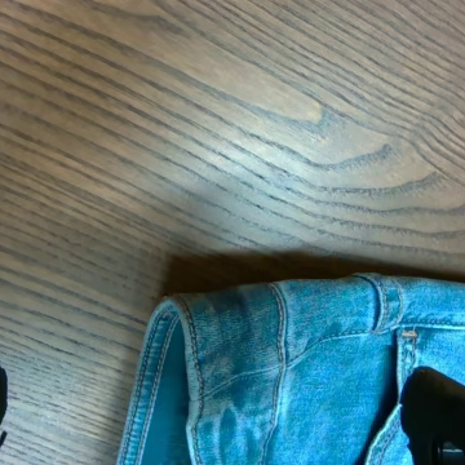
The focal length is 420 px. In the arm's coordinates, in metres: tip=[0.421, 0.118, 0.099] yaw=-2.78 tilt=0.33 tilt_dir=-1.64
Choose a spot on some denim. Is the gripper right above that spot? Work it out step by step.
Denim: pixel (278, 361)
Where the gripper would land: (179, 293)
Offset right in the image ≈ 0.040 m
Offset up in the image ≈ -0.028 m
Image right, in the arm's axes = (cos(yaw), sin(yaw)) = (cos(-2.78), sin(-2.78)) = (-0.935, -0.354)
Image up, in the arm's axes = (-sin(yaw), cos(yaw)) = (0.354, -0.935)
Move = offset right · image right + offset up · image up = 0.040 · (-0.935, -0.354) + (-0.028) · (0.354, -0.935) = (-0.047, 0.012) m
Goal = tip + move = (0.421, 0.118) + (-0.047, 0.012) = (0.374, 0.130) m
Length of the move = √((-0.047)² + 0.012²) = 0.049 m
Lined up (within 0.02 m)? 0.049 ≥ 0.02, so no
